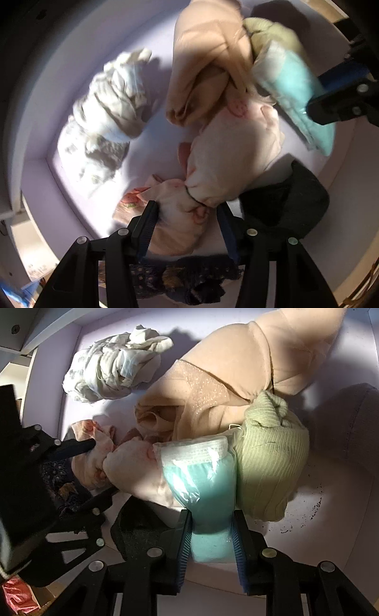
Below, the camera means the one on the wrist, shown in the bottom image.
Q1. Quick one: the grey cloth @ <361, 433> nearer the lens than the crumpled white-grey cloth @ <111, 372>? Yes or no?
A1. yes

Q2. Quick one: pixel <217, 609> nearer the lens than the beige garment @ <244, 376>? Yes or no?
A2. no

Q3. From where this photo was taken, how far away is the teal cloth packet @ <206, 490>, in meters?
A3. Close to 0.108 meters.

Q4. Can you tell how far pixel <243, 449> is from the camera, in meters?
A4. Close to 0.109 meters.

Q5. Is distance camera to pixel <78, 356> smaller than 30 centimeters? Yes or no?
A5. yes

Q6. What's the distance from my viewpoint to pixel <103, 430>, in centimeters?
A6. I'd estimate 19.2 centimeters.

